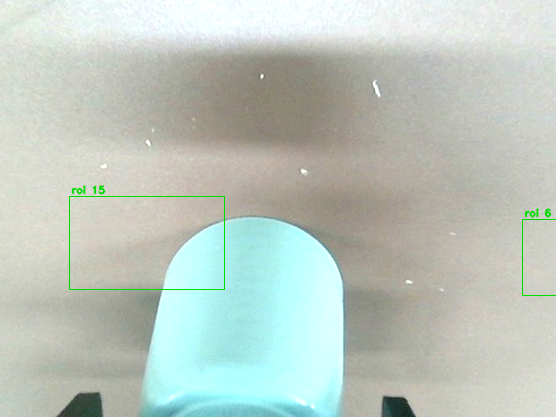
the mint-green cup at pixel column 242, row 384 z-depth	4.5 inches
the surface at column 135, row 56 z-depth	6.5 inches
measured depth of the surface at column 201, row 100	6.7 inches
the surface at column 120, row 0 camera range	6.3 inches
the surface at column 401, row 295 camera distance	7.8 inches
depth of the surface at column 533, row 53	6.5 inches
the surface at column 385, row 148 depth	7.0 inches
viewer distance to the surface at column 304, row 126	6.9 inches
